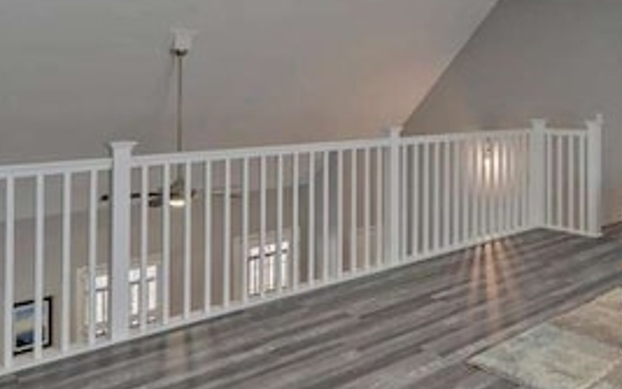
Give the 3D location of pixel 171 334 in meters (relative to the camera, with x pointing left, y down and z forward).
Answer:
(0.73, 0.75, 3.84)

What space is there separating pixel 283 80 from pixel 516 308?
3.54 meters

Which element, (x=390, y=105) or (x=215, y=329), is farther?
(x=390, y=105)

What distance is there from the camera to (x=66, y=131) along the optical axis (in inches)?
234

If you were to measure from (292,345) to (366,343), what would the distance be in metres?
0.40

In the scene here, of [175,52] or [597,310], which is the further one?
[175,52]

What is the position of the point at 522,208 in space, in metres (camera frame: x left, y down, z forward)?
(-2.06, 0.14, 5.73)

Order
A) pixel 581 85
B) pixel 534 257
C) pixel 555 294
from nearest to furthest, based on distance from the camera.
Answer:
pixel 555 294
pixel 534 257
pixel 581 85

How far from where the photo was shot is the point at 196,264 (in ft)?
25.9

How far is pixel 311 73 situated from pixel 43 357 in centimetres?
376

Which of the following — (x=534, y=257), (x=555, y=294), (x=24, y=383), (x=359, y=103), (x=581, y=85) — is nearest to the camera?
(x=24, y=383)

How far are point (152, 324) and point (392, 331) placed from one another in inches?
54.3

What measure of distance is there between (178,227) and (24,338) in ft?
5.99

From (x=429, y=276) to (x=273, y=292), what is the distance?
1.12m

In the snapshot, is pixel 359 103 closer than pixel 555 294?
No

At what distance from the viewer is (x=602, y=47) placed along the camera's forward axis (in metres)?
5.78

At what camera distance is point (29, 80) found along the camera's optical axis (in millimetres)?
5186

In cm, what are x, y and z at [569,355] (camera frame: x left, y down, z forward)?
(-135, 82, 313)

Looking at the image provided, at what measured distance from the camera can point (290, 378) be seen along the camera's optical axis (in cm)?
318

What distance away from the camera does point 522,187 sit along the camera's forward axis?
571 cm

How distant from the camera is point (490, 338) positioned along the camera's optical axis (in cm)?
342

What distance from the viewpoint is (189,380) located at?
10.7 ft

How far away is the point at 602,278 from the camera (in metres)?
4.25
